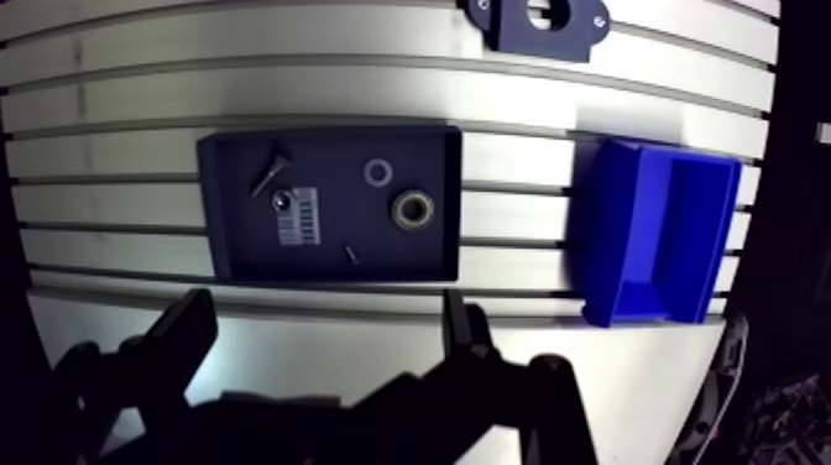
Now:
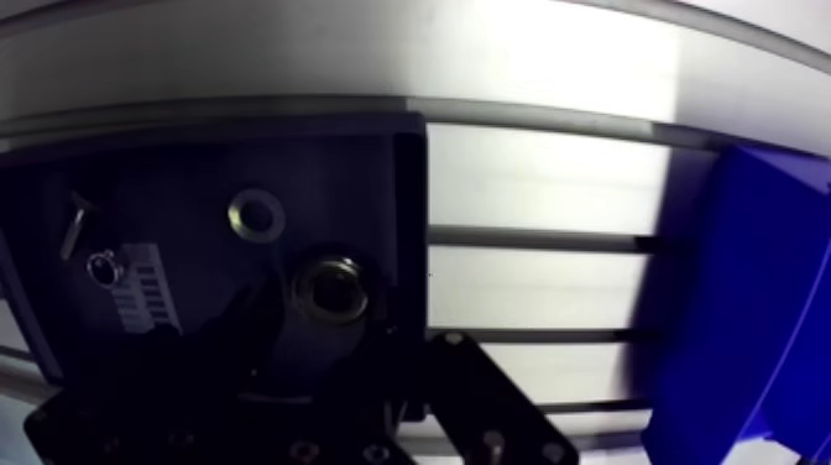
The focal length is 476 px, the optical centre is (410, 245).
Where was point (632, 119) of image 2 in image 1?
[556, 128]
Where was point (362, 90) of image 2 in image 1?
[431, 115]
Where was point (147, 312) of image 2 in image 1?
[300, 230]
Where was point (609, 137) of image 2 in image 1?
[543, 137]
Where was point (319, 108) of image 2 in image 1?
[410, 122]
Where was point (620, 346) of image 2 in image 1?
[561, 252]
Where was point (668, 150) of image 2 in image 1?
[574, 142]
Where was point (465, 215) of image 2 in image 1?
[476, 175]
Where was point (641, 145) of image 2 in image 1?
[561, 141]
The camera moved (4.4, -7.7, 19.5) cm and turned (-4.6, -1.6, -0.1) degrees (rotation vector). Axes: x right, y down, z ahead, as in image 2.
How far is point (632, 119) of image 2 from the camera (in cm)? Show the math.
Match in image 1: (556, 128)
Lens distortion: too large to triangulate
Depth ≈ 17.2 cm
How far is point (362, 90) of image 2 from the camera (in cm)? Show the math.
Match in image 1: (431, 115)
Lens distortion: small
With the camera's turn undone = (431, 115) rotated by (4.6, 1.6, 0.1) degrees = (445, 73)
Parallax in x = 445 − 362 = 83 px
Pixels from centre = 445 − 410 = 35 px
Depth = (focal length × move right − pixels from centre × move ahead) / parallax = (476 × 4.4 − 35 × 19.5) / 83 = (2094.4 − 682.5) / 83 = 1411.9 / 83 = 17.0 cm
